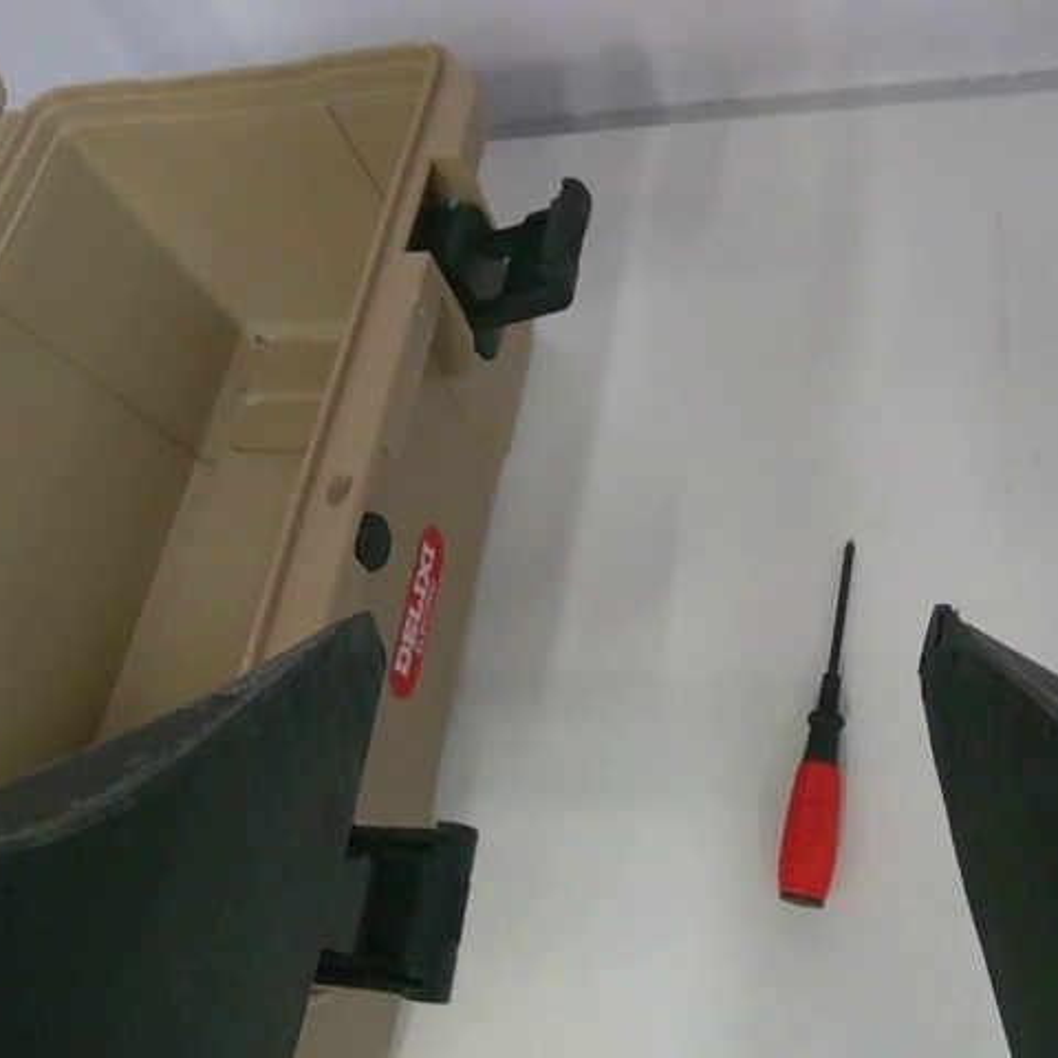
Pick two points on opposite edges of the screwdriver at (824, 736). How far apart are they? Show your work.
Actual size ≈ 16.6 cm
Opposite edges: (801, 904), (852, 544)
Size in the image = √((852 − 801)² + (904 − 544)²) = 364 px
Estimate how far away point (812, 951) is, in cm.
38.5
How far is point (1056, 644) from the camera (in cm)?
41.7
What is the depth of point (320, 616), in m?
0.300
